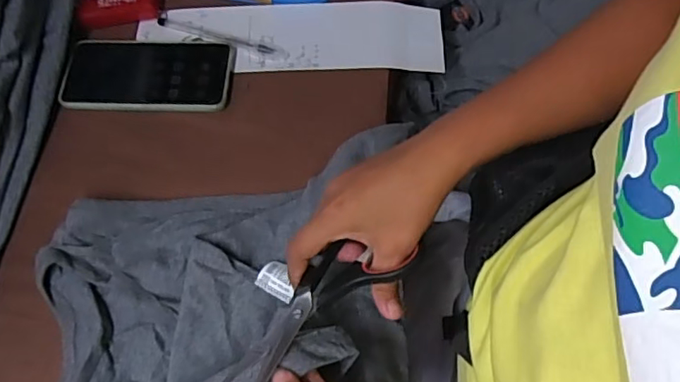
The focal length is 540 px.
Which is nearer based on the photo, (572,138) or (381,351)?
(572,138)

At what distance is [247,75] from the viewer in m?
0.546

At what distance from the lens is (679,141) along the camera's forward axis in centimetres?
18.9

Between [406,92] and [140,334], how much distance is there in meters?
0.371

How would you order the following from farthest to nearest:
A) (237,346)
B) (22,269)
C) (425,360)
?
1. (425,360)
2. (22,269)
3. (237,346)

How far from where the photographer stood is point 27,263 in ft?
1.623

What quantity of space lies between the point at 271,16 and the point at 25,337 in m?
0.383

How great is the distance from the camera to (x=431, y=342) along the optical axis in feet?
2.720

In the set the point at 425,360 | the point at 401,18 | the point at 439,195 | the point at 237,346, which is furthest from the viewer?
the point at 425,360

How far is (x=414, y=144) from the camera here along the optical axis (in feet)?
1.203

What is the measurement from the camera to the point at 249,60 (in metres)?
0.554

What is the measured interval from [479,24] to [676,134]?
47.5 centimetres

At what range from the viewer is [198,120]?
52.6 centimetres

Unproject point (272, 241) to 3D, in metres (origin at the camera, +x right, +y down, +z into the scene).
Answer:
(-0.058, 0.044, 0.470)

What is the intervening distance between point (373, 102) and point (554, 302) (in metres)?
0.306

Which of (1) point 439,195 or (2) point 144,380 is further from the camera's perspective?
(2) point 144,380

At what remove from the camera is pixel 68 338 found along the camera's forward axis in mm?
453

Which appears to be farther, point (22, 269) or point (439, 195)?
point (22, 269)

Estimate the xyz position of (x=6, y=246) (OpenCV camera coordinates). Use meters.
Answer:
(-0.302, 0.050, 0.493)

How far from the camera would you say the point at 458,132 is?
0.358 meters

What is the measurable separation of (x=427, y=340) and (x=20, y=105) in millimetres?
619

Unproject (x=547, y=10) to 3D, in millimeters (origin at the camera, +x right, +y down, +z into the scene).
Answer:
(234, -204, 615)

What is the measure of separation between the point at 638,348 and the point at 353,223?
20.4cm
